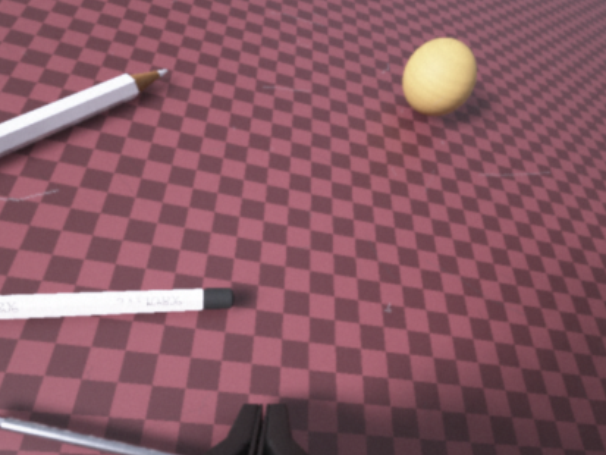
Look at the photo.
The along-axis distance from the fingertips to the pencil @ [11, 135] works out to 1.5 inches.
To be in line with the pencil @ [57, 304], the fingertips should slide 2.7 inches left.
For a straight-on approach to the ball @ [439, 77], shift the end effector 3.6 inches right and 5.9 inches up.
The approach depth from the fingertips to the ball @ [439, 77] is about 4.3 inches.
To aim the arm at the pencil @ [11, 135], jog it 4.1 inches left and 4.0 inches up.
